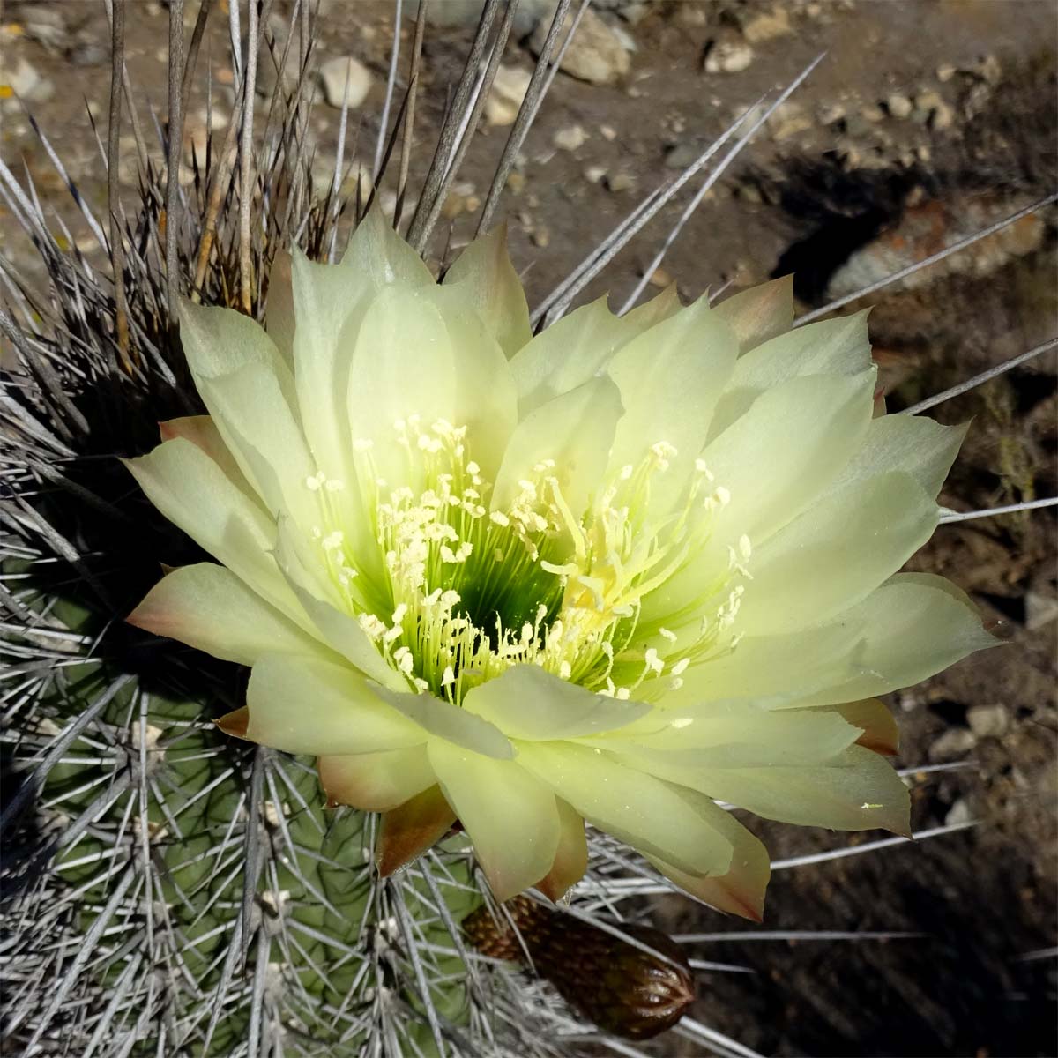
For the log: distance between the white flower petal at <848, 650> and the cluster of stamens at <531, 571>?
1) 64 mm
2) 36 mm
3) 114 mm
-> 1
In the real world, how wide is the dark brown bud?
-> 16 mm.
How long is the cluster of stamens in actual size?
1) 142 mm
2) 65 mm
-> 2
